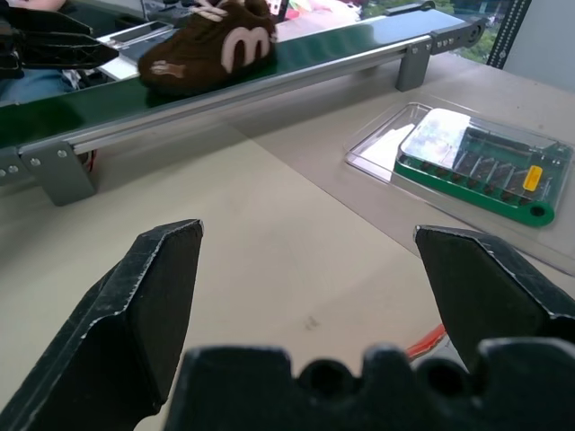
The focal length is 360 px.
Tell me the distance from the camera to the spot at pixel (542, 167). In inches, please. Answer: 13.4in
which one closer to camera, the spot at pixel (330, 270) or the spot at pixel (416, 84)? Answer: the spot at pixel (330, 270)
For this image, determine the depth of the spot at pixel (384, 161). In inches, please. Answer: 15.2in
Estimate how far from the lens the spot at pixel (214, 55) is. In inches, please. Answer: 14.6in
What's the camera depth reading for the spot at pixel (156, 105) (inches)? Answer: 14.4in
